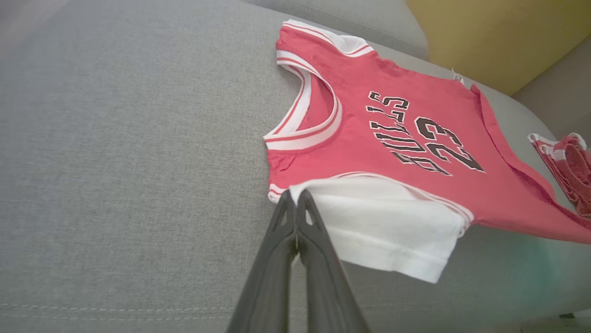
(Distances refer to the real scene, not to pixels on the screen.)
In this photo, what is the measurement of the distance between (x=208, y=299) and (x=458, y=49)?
2.786ft

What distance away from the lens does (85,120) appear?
0.638 feet

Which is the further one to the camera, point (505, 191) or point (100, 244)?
point (505, 191)

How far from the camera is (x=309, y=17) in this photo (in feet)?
1.784

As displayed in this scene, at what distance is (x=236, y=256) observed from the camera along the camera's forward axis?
18.8 centimetres

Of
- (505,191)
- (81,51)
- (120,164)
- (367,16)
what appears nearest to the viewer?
(120,164)

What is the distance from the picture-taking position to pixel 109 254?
16.1cm

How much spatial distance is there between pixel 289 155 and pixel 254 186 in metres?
0.048

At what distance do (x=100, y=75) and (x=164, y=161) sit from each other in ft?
0.406

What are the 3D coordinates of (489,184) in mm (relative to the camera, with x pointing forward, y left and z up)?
(290, -256, -10)

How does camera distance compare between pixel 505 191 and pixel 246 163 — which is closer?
pixel 246 163

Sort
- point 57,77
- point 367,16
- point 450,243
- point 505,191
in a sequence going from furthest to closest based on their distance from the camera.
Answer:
point 367,16 > point 505,191 > point 57,77 > point 450,243

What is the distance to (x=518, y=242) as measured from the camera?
0.968 feet

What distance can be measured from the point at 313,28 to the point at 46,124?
0.319m

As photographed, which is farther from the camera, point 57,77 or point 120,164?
point 57,77

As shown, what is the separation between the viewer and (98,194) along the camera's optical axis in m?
0.173

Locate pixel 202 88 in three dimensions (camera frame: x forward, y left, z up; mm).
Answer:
(245, 102, 96)

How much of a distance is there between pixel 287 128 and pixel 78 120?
0.625 feet

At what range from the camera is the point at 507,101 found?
540 mm

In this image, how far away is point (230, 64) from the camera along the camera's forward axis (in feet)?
0.904

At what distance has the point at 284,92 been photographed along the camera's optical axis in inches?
10.90

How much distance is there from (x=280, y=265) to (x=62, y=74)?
0.297m

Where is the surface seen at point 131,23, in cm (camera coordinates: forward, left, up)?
(27.0, 20.4, 19.1)
